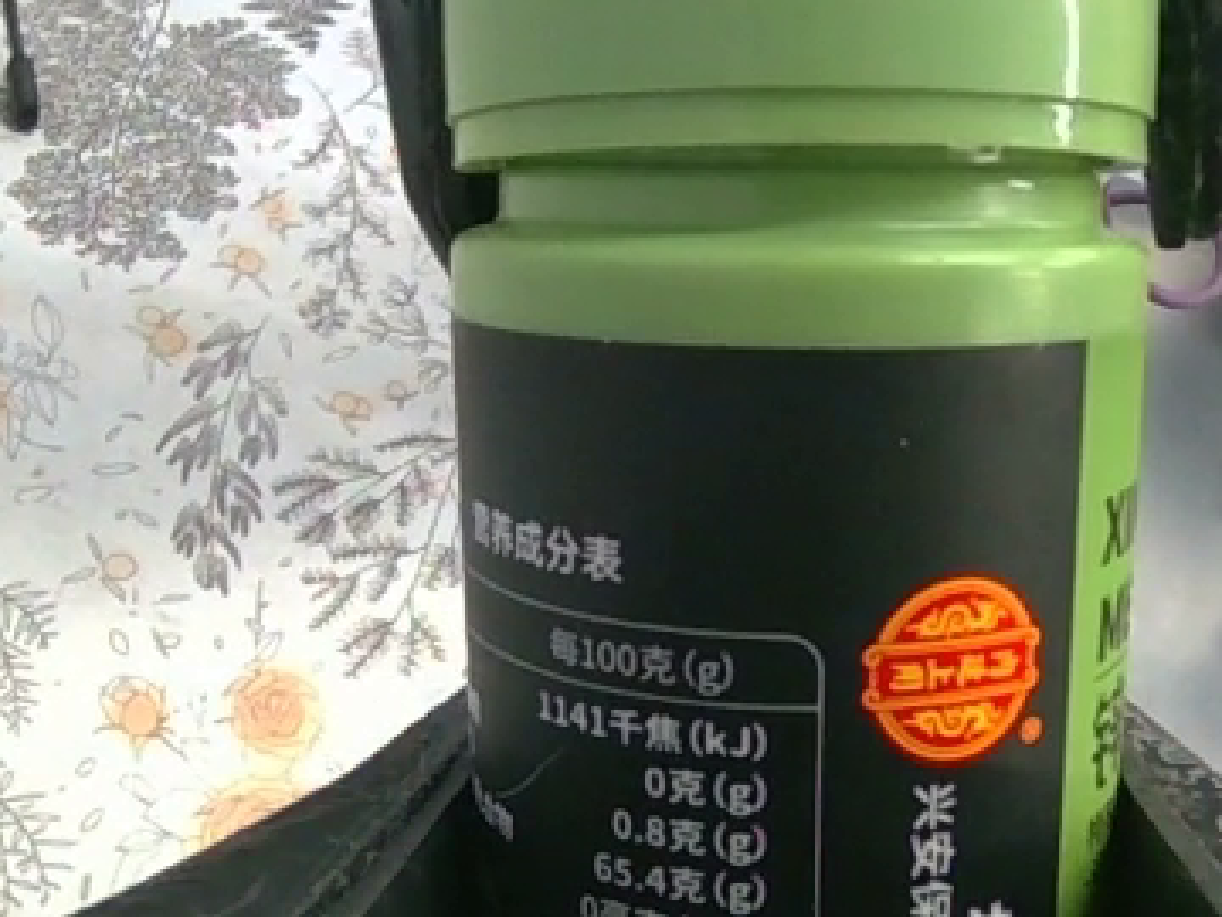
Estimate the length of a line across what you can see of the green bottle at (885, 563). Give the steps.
Actual size ≈ 4.5 cm
Opposite edges: (466, 563), (1128, 563)
Size in the image = 1128 - 466 = 662 px
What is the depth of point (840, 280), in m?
0.085
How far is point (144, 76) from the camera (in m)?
0.543
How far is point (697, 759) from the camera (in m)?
0.091
